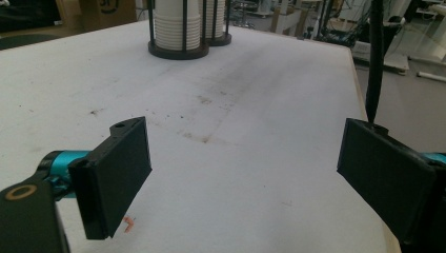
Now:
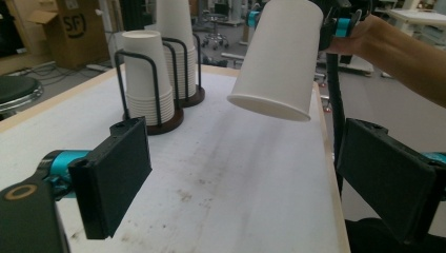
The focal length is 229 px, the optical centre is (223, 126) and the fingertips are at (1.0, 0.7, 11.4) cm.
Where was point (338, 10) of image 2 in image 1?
out of view
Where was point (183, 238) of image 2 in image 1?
[200, 127]
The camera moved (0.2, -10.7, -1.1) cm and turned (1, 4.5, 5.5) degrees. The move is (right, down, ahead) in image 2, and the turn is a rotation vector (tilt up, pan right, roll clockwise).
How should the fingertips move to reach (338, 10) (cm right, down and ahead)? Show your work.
Same point in image 1: out of view, so can't triangulate
Estimated depth ≈ 20.4 cm
Right of the camera ≈ 10.4 cm
Down from the camera ≈ -10.5 cm
Offset = (right, down, depth) - fingertips = (10.4, -10.5, 20.4) - (1.0, 0.7, 11.4) = (9.4, -11.2, 9.0) cm
Would closing now pinch that exact spot? no
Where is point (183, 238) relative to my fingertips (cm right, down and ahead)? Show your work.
Same point in image 1: (200, 127)
Lens distortion: small
Corrected for the turn = (200, 127) rotated by (-1, -4.5, -5.5) degrees = (182, 134)
Shift in y = 134 - 238 = -104 px
Pixels from centre = 134 - 126 = 8 px
Depth = (focal length * move down - pixels from centre * move ahead) / shift = (229 * (-10.7) - 8 * (-1.1)) / (-104) = (-2450.3 - (-8.8)) / (-104) = -2441.5 / (-104) = 23.5 cm
Right of the camera = (x - centre x) * depth / focal length = (183 - 223) * 23.5 / 229 = -4.1 cm
Down from the camera = (y - centre y) * depth / focal length = (238 - 126) * 23.5 / 229 = 11.5 cm
Offset = (right, down, depth) - fingertips = (-4.1, 11.5, 23.5) - (1.0, 0.7, 11.4) = (-5.1, 10.8, 12.1) cm
Would closing now pinch that exact spot? no
